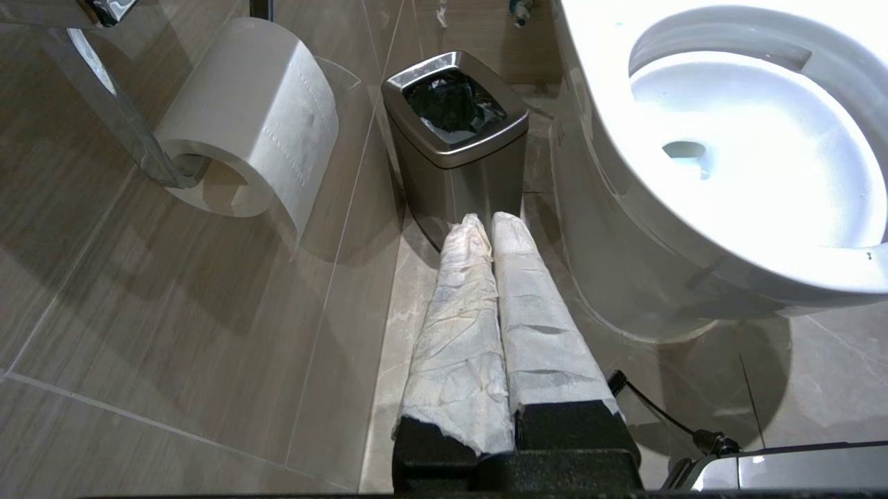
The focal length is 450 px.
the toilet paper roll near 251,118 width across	9.8 cm
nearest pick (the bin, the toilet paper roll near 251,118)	the toilet paper roll
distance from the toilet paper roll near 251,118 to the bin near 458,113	55.8 cm
